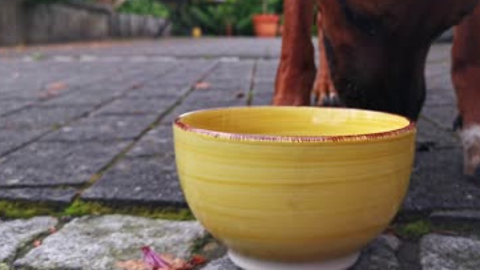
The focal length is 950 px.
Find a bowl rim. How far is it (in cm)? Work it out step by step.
Location: (295, 137)
Edge pixels: (176, 124), (415, 129)
Apparent size = sqrt((415 - 176)**2 + (129 - 124)**2) = 239 px
Physical size ~ 14.5 cm
Depth = focal length * physical size / apparent size = 950 * 14.5 / 239 = 57.6 cm
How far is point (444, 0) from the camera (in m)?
0.666
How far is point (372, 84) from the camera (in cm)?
72.6
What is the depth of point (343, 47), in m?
0.724
